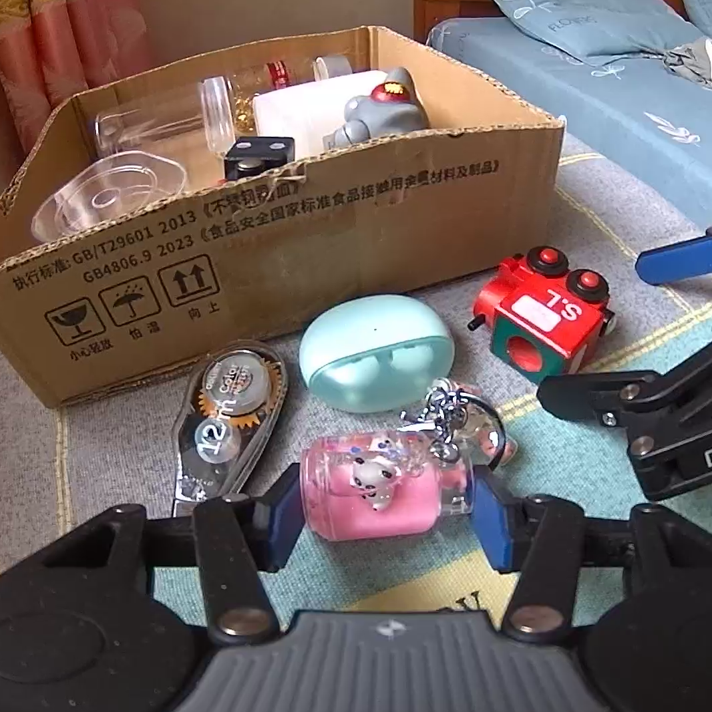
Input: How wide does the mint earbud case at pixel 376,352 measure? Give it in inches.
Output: ~2.2 inches.
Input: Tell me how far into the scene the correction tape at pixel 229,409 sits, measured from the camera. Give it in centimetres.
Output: ~16.5 centimetres.
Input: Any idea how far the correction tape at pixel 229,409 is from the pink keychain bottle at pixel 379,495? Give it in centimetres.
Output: ~6.8 centimetres.
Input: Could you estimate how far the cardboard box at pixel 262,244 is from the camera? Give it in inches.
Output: ~6.4 inches.
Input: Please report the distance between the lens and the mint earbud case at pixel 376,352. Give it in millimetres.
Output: ~169 millimetres.
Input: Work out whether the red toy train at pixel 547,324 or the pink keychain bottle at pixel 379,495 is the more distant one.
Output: The red toy train.
